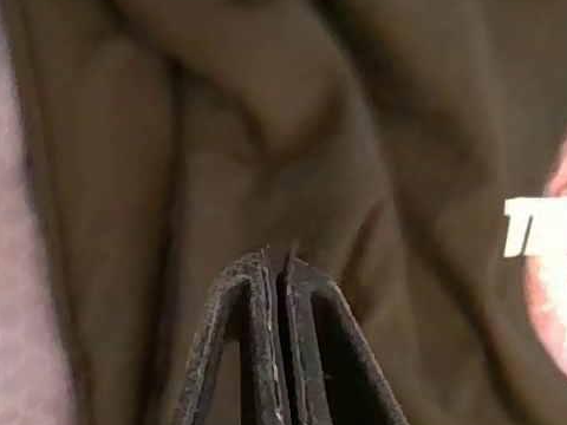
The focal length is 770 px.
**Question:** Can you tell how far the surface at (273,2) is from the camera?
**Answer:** 19.6 centimetres.

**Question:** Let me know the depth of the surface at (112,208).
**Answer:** 20.2 centimetres.

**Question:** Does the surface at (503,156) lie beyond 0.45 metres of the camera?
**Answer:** No.

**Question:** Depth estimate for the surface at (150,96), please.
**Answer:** 20.2 centimetres.

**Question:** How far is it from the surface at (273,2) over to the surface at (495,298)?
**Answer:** 12.7 centimetres.

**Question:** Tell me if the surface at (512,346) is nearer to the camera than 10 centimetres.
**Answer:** No.

